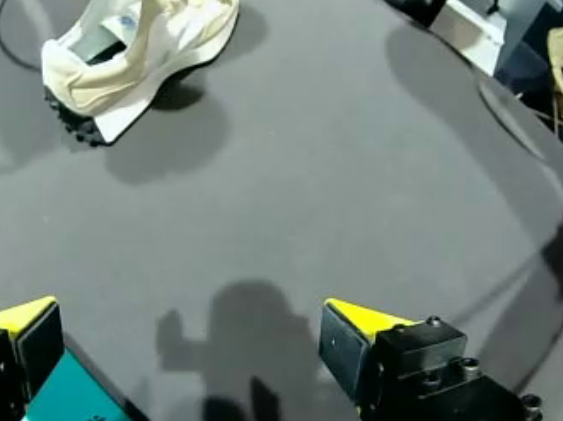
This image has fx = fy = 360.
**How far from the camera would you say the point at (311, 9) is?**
451 mm

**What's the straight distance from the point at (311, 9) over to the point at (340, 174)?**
257 mm

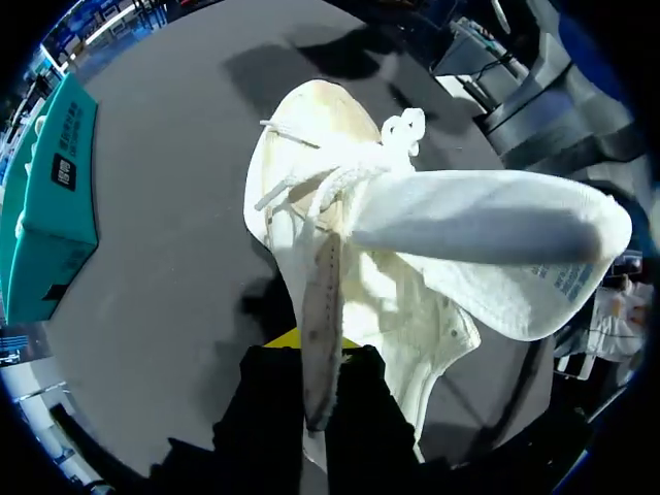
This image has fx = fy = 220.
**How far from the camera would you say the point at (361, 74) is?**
250 mm

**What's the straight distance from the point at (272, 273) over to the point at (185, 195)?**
134 mm

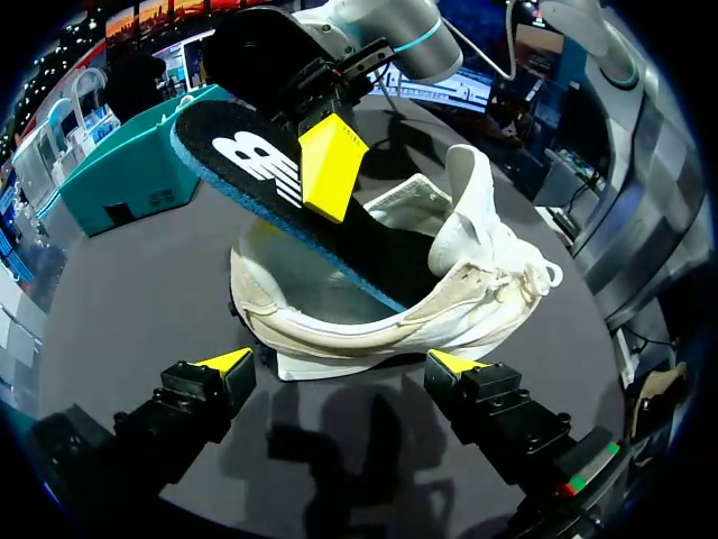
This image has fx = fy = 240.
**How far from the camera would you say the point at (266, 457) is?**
132 mm

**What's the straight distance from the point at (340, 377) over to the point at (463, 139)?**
606 mm

